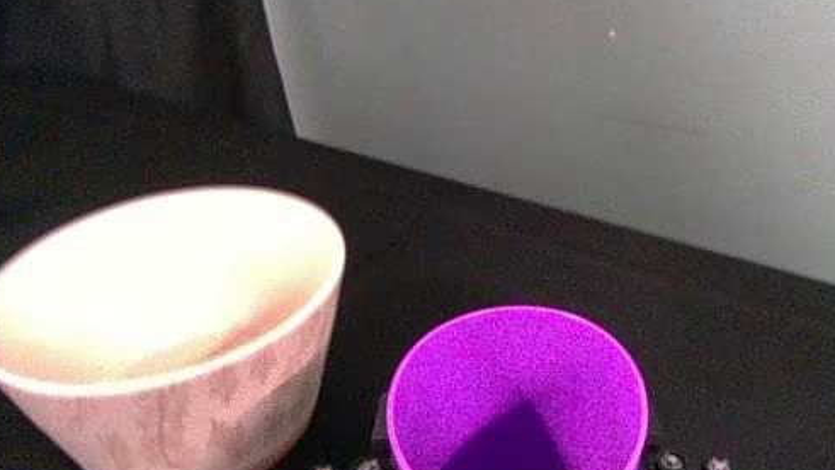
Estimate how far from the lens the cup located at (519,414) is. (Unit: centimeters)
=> approx. 16cm
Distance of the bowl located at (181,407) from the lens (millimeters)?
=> approx. 213mm
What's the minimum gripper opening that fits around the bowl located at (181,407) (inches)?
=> approx. 5in
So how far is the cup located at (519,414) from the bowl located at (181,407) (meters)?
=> approx. 0.12m
